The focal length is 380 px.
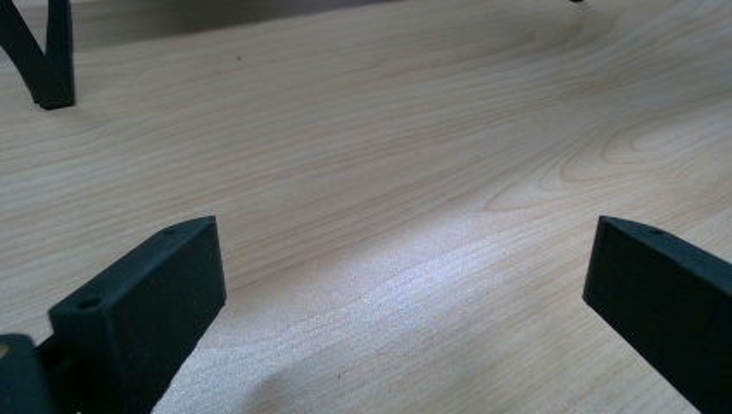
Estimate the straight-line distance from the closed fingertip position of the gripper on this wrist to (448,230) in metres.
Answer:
0.110

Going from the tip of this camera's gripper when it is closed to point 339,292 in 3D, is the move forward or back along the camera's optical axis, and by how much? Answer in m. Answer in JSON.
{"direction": "forward", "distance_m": 0.073}

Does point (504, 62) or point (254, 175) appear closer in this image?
point (254, 175)

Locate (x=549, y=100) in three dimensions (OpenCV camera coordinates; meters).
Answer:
(0.156, -0.091, 0.317)

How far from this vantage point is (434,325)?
177 millimetres

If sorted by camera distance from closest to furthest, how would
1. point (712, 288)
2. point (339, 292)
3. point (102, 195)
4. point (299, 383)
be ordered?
1. point (712, 288)
2. point (299, 383)
3. point (339, 292)
4. point (102, 195)

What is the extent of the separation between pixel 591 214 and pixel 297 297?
18.3 cm

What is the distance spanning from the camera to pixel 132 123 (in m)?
0.268

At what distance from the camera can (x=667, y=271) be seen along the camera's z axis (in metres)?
0.073

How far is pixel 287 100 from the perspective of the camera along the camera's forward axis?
297 millimetres

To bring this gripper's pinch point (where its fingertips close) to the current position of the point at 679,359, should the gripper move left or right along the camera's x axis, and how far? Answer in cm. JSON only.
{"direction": "right", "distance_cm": 5.1}

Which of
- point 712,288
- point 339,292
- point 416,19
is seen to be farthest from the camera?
point 416,19

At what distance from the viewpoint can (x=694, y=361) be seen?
0.226 feet

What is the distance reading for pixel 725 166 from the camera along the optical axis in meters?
0.269

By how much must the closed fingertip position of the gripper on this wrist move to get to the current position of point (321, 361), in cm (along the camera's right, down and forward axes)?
(-2.9, 5.9, 4.9)

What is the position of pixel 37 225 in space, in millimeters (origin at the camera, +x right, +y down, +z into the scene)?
(-180, 9, 203)

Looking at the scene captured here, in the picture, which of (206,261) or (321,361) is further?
(321,361)

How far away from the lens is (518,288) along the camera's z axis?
0.193m

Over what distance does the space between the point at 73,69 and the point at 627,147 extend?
449mm

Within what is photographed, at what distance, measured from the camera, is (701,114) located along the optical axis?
315mm

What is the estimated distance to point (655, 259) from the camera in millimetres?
75

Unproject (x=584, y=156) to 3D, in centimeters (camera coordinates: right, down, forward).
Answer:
(15.8, -3.7, 26.9)

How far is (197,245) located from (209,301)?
0.014 metres

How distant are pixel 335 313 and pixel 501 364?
0.078 m

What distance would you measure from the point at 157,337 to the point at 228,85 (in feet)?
0.922

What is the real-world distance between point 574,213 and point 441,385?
0.141 metres

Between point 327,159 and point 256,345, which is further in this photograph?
point 327,159
